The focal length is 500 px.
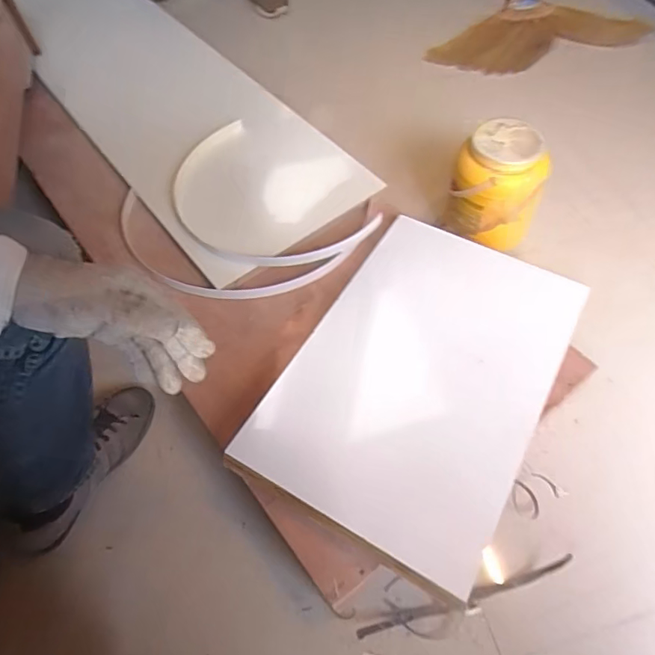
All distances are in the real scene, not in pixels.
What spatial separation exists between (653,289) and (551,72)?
643mm

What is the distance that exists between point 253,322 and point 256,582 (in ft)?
1.240

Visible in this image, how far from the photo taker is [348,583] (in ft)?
1.907

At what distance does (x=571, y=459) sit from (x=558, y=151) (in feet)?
2.282

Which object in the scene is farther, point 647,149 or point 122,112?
point 122,112

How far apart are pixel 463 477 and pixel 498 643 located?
0.235 metres

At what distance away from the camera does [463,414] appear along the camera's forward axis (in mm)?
652

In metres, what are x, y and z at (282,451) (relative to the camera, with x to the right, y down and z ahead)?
(-0.057, 0.157, 0.628)

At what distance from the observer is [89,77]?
145.3 centimetres

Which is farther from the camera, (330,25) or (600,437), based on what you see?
(330,25)

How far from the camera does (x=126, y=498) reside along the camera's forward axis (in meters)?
0.775

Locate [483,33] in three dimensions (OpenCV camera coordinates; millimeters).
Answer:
(408, -770, 1306)

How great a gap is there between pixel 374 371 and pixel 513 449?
20.3cm

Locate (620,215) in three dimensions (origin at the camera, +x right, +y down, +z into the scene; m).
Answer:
(0.587, -0.224, 1.002)

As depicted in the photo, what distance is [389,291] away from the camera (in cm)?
76.3

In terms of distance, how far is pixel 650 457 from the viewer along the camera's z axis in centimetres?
76.4

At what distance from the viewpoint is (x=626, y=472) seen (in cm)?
75.1

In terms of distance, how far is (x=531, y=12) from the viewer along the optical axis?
1.320 meters

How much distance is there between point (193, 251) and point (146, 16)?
89.4 centimetres

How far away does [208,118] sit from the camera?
1256 mm

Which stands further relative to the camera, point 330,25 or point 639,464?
point 330,25

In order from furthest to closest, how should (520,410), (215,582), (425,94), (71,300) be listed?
1. (425,94)
2. (215,582)
3. (520,410)
4. (71,300)

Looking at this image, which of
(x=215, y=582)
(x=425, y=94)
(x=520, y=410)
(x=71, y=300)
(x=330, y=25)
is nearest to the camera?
(x=71, y=300)
